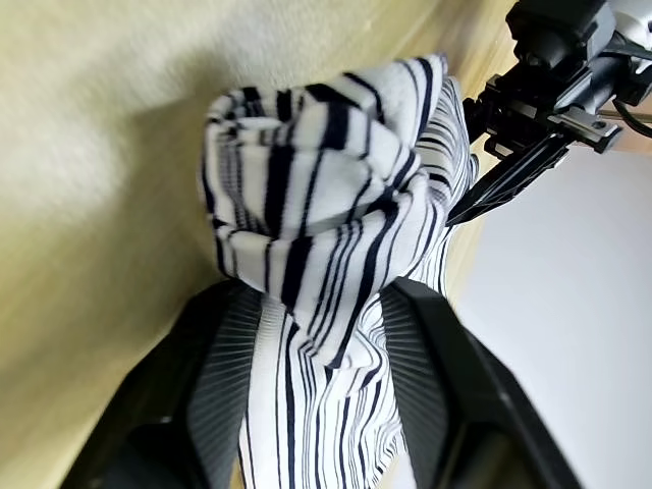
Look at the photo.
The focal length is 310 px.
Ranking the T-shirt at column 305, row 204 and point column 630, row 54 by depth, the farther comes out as point column 630, row 54.
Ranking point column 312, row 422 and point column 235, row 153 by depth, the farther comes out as point column 312, row 422.
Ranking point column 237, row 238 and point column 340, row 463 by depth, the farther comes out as point column 340, row 463.
